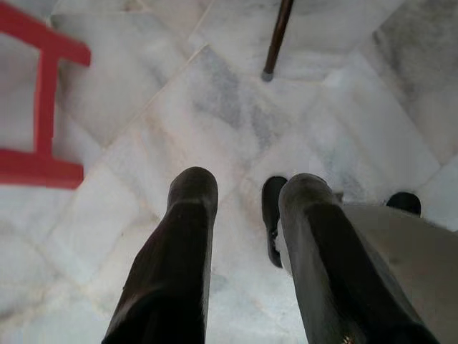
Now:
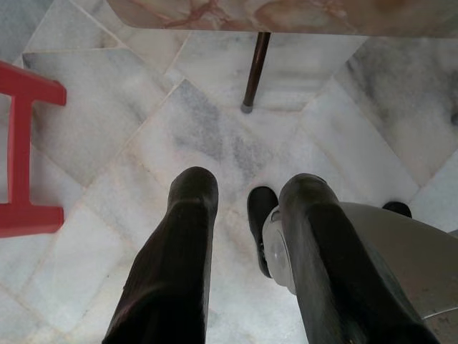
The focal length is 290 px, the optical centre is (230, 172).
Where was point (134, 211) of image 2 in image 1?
[151, 173]
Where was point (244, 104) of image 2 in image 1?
[264, 72]
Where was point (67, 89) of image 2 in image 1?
[92, 51]
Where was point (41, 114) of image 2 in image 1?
[67, 74]
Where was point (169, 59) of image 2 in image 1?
[192, 25]
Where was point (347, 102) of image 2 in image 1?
[370, 74]
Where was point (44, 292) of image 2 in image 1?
[62, 245]
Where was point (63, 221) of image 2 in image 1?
[82, 179]
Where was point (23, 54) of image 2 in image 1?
[52, 16]
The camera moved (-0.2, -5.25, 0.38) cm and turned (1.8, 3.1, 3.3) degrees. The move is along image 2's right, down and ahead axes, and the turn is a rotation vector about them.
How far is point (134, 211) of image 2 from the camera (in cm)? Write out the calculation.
Same point in image 1: (151, 173)
Lens distortion: small
Corrected for the turn = (151, 173) rotated by (-1.8, -3.1, -3.3) degrees = (134, 187)
Parallax in y = 187 - 211 = -24 px
Pixels from centre = 187 - 172 = 15 px
Depth = (focal length · move down - pixels from centre · move ahead) / parallax = (290 · (-5.25) - 15 · 0.38) / (-24) = (-1522.5 - 5.7) / (-24) = -1528.2 / (-24) = 63.7 cm
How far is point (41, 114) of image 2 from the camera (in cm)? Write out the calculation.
Same point in image 1: (67, 74)
Lens distortion: small
Corrected for the turn = (67, 74) rotated by (-1.8, -3.1, -3.3) degrees = (42, 91)
Parallax in y = 91 - 114 = -23 px
Pixels from centre = 91 - 172 = -81 px
Depth = (focal length · move down - pixels from centre · move ahead) / parallax = (290 · (-5.25) - (-81) · 0.38) / (-23) = (-1522.5 - (-30.78)) / (-23) = -1491.72 / (-23) = 64.9 cm
